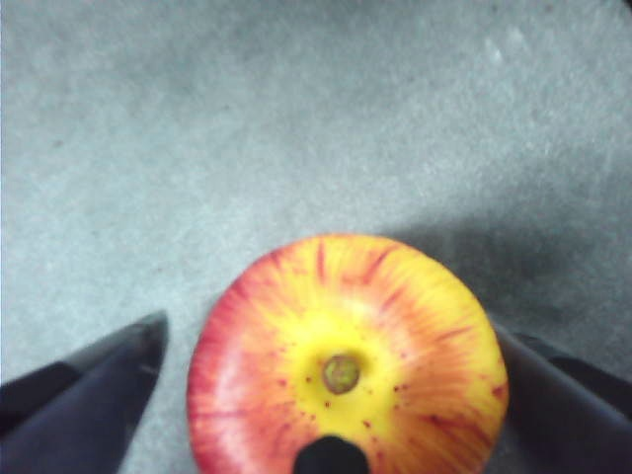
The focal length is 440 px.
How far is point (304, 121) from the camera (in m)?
0.156
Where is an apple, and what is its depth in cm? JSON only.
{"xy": [350, 338], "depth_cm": 8.4}
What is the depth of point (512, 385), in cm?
11.1
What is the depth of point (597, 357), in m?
0.144
